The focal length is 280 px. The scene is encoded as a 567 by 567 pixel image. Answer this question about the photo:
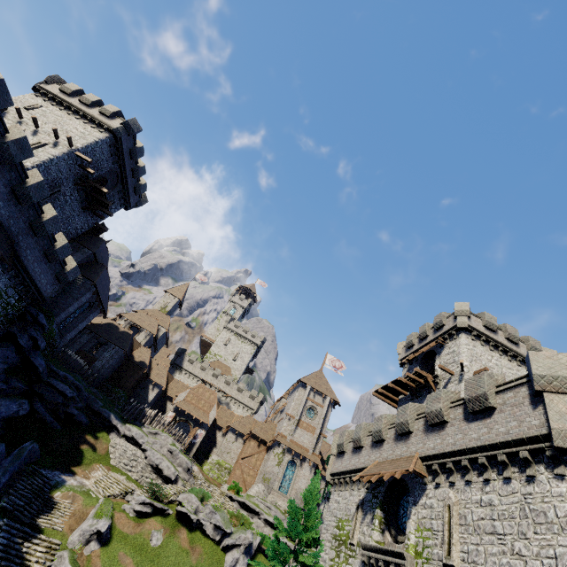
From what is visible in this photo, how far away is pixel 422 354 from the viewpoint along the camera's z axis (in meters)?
32.8

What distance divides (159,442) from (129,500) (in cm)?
802

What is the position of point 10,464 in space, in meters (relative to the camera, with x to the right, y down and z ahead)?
(-19.69, 13.05, 20.42)

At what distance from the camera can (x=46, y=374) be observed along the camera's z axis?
2670 centimetres

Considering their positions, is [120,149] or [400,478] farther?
[120,149]

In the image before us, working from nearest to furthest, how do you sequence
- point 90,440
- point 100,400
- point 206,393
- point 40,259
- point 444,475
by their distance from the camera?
point 444,475 → point 40,259 → point 90,440 → point 100,400 → point 206,393

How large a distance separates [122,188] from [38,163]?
419 inches

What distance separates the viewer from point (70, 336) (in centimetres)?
3114

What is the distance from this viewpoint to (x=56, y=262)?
79.2ft

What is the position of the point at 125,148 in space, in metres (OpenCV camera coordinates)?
(-17.75, -15.17, 31.83)

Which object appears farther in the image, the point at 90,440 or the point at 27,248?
the point at 90,440

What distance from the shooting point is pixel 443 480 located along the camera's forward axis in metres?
14.4

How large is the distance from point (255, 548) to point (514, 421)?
85.7ft

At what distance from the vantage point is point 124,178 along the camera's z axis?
34250mm

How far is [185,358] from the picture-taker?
60.7m

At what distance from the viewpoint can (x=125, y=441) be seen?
101 ft

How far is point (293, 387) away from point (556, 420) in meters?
37.4

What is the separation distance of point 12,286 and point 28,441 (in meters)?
13.6

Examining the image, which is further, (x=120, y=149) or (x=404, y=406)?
(x=120, y=149)

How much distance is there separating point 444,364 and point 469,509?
17902 millimetres

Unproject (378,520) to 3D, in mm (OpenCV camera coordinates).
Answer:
(5737, 14276, 17078)

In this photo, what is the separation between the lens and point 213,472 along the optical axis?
38.0 m

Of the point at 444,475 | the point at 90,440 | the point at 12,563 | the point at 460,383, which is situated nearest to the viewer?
the point at 444,475
